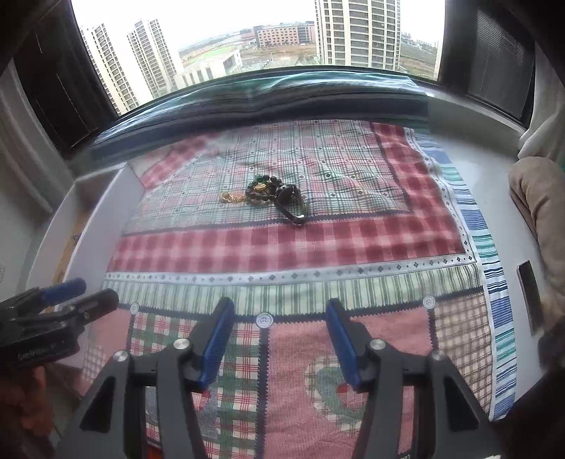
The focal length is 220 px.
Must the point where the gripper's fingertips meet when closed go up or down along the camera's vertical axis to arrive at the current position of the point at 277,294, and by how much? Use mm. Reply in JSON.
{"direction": "down", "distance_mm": 36}

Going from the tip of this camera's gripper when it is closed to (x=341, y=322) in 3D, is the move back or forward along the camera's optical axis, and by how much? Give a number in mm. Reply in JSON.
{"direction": "back", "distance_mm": 33}

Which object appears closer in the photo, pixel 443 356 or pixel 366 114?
pixel 443 356

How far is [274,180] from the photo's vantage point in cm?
41.1

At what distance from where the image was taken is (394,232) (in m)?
0.32

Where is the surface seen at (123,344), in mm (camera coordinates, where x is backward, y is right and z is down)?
(-281, -274, 178)

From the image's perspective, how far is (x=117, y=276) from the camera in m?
0.36

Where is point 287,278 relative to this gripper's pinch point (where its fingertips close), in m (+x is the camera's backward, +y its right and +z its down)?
(-0.183, 0.012, 0.014)

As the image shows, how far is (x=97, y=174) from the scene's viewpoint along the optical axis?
1.362ft

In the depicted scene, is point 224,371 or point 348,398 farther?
point 224,371

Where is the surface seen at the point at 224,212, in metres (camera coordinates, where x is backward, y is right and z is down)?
(-0.395, -0.101, -0.059)

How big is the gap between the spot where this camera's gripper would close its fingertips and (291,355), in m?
0.17

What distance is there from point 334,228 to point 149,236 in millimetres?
364

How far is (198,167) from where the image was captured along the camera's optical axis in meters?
0.48

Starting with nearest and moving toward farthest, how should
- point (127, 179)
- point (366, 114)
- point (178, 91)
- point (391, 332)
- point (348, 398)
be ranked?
1. point (348, 398)
2. point (391, 332)
3. point (127, 179)
4. point (366, 114)
5. point (178, 91)

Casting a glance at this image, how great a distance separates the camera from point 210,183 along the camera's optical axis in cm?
44.4

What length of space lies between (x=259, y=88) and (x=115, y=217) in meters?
0.48

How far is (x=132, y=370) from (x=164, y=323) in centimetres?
28.0

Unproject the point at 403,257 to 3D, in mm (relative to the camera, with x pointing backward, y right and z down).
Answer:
(-301, 196, 22)

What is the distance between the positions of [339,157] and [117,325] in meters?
0.56

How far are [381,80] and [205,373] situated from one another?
697 mm

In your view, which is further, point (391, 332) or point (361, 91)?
point (361, 91)

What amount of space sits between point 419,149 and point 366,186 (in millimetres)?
224

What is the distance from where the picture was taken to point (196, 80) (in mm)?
547

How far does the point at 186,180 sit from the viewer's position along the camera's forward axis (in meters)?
0.47

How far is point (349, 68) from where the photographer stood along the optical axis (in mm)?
475

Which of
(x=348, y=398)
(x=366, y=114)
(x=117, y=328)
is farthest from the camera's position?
(x=366, y=114)
